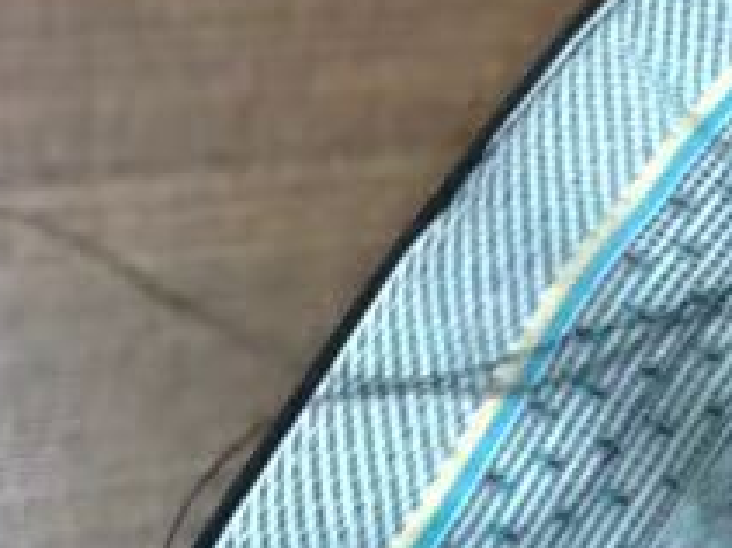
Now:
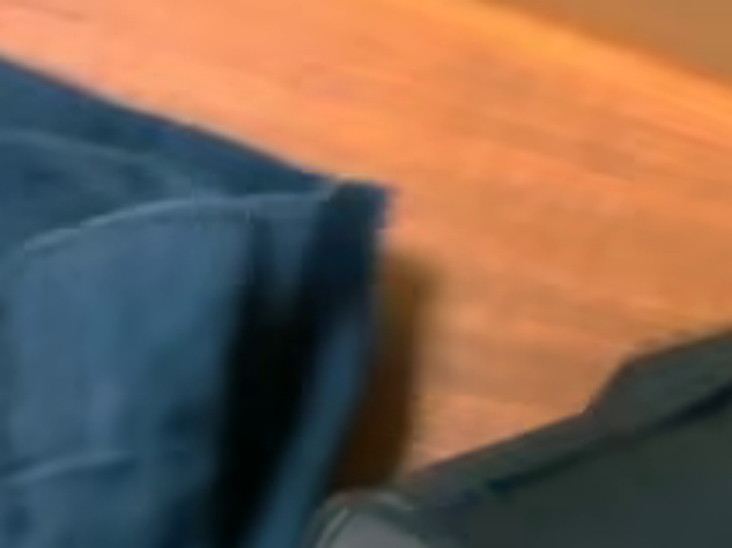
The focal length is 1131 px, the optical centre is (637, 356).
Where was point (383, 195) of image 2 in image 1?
out of view
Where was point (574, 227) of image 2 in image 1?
out of view
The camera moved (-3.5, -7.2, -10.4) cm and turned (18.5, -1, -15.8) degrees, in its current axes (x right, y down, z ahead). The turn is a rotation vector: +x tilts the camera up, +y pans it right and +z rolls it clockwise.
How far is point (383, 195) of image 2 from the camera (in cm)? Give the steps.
In image 1: out of view, so can't triangulate
Depth: about 23.3 cm
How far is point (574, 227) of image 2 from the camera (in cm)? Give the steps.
In image 1: out of view, so can't triangulate
Depth: about 28.6 cm
